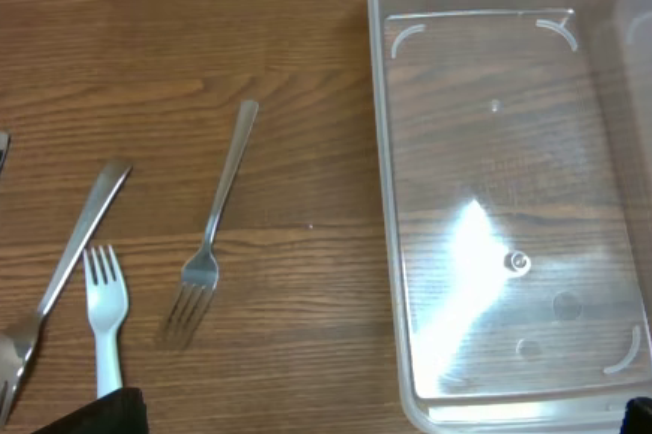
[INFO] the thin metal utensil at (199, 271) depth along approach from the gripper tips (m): 0.21
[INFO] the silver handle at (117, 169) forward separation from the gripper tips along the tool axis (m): 0.25
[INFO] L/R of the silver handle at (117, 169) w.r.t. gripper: left
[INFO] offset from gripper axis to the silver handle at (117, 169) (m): 0.19 left, 0.03 down
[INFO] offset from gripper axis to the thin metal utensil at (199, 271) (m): 0.12 left, 0.09 down
